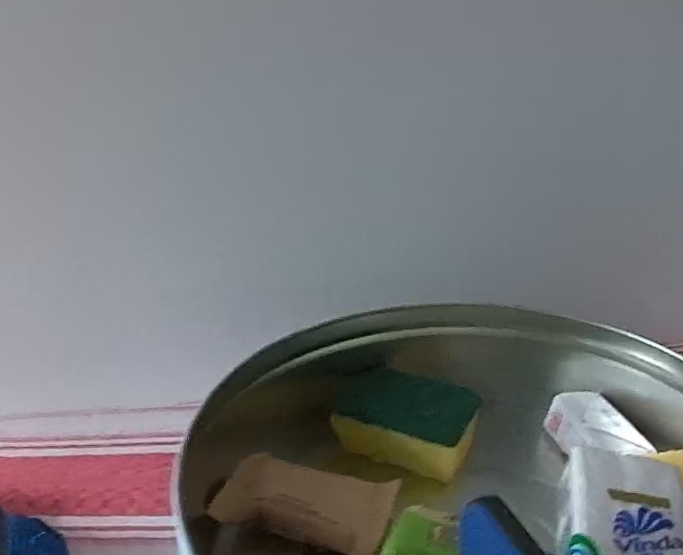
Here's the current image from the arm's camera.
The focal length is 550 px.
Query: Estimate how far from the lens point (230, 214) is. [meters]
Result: about 0.314 m
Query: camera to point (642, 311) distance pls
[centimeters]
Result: about 44.0 cm
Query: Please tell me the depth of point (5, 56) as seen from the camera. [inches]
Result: about 9.6 in
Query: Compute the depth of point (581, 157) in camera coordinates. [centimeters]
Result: about 35.9 cm
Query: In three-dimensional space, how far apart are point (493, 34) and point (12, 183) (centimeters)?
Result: about 30.0 cm
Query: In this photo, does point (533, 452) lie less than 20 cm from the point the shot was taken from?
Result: no
